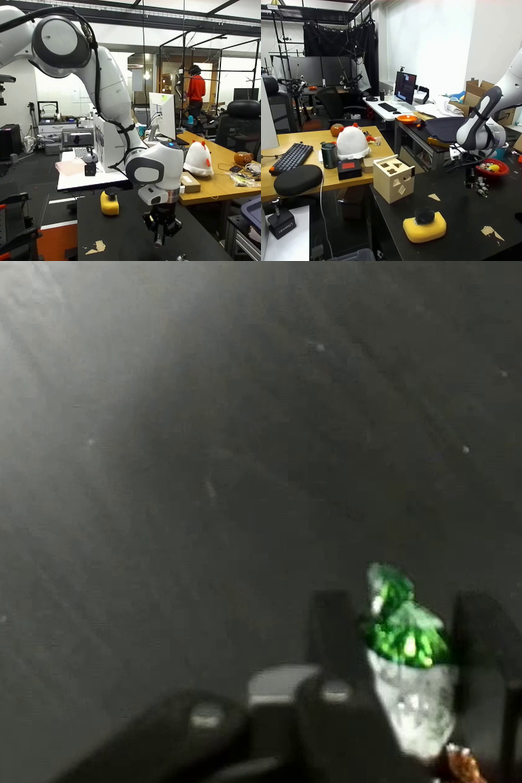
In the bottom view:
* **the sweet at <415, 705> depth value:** 16.4 cm.
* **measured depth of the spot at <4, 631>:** 21.6 cm.
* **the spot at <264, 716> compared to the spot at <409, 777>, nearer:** The spot at <409, 777>.
